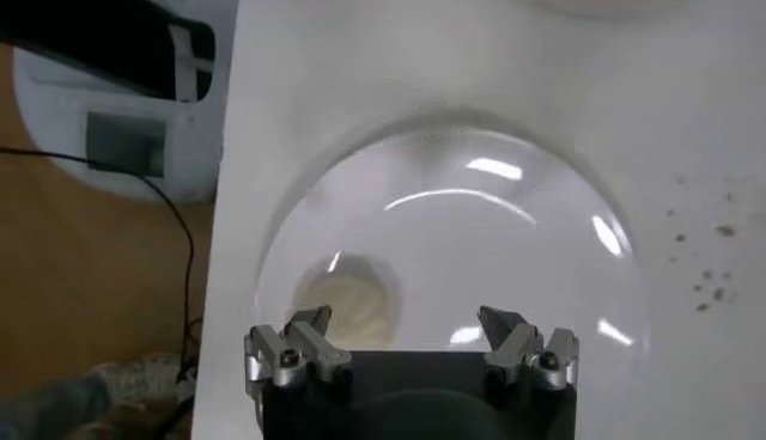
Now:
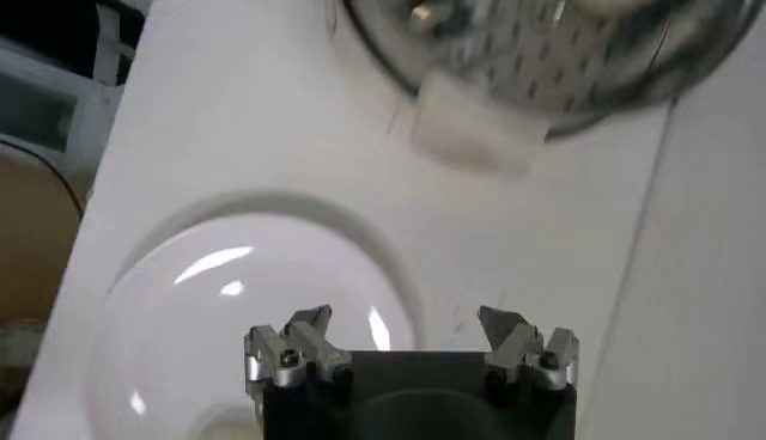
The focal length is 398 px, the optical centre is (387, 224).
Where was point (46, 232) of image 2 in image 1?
[165, 267]
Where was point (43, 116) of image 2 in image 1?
[141, 149]
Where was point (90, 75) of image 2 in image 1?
[173, 97]
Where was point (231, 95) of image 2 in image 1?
out of view
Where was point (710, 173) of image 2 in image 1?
out of view
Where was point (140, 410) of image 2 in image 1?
hidden
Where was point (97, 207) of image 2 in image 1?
[239, 148]
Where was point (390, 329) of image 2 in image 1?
[617, 222]
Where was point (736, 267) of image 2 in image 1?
out of view
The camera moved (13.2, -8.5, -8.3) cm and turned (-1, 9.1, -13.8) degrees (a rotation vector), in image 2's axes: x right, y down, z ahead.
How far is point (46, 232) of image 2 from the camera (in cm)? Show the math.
Same point in image 1: (165, 267)
Lens distortion: small
With the camera's turn undone = (165, 267) rotated by (1, -9.1, 13.8) degrees = (70, 196)
Shift in y = 196 - 232 = -36 px
Pixels from centre = 196 - 224 = -28 px
Depth = (focal length · move down - pixels from centre · move ahead) / shift = (398 · (-8.5) - (-28) · (-8.3)) / (-36) = (-3383 - 232.4) / (-36) = -3615.4 / (-36) = 100.4 cm
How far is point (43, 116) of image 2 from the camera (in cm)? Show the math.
Same point in image 1: (141, 149)
Lens distortion: small
With the camera's turn undone = (141, 149) rotated by (1, -9.1, 13.8) degrees = (73, 61)
Shift in y = 61 - 116 = -55 px
Pixels from centre = 61 - 224 = -163 px
Depth = (focal length · move down - pixels from centre · move ahead) / shift = (398 · (-8.5) - (-163) · (-8.3)) / (-55) = (-3383 - 1352.9) / (-55) = -4735.9 / (-55) = 86.1 cm
